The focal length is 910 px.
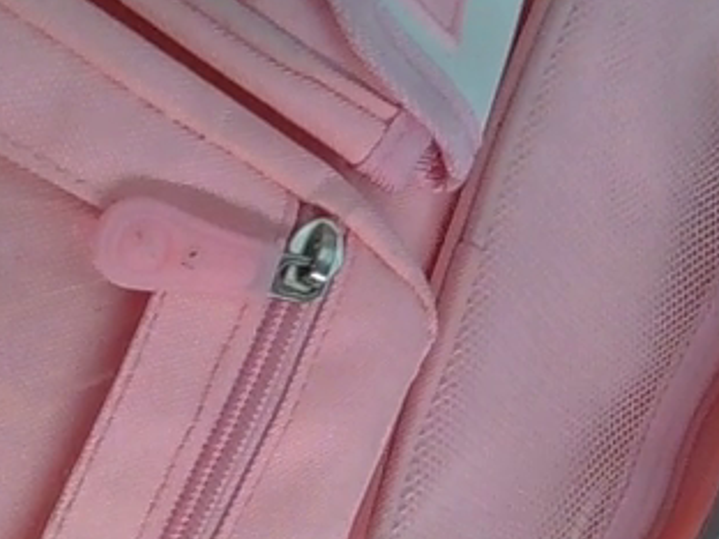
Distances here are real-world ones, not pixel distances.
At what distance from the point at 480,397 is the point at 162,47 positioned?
11.3 cm

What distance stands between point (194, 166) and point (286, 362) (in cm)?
4.1

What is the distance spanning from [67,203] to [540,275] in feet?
0.407

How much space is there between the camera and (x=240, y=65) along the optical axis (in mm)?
142

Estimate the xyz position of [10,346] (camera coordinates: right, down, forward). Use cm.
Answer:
(-5.2, 1.1, 13.0)

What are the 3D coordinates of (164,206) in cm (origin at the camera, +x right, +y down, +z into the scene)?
(-2.9, -0.9, 13.3)

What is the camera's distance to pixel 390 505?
0.633 feet

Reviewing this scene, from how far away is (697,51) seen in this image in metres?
0.249

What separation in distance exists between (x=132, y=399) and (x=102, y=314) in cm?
1.5

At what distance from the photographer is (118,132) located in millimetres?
128

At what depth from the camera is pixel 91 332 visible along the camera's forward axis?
0.447 feet

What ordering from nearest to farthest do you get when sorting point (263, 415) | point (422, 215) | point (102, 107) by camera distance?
point (102, 107) < point (263, 415) < point (422, 215)

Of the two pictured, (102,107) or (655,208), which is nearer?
(102,107)

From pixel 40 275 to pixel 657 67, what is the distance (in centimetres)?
16.8

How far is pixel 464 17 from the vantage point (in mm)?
180

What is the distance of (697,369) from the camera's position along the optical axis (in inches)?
10.44

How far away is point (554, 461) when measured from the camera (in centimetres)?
24.1

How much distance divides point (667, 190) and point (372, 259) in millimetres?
119

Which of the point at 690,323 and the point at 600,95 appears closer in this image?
the point at 600,95

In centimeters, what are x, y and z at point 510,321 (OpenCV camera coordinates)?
(3.4, 1.2, 21.3)

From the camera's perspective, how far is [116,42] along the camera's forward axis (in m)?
0.126

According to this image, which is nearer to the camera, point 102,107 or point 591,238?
point 102,107

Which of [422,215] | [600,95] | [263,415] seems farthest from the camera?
[600,95]
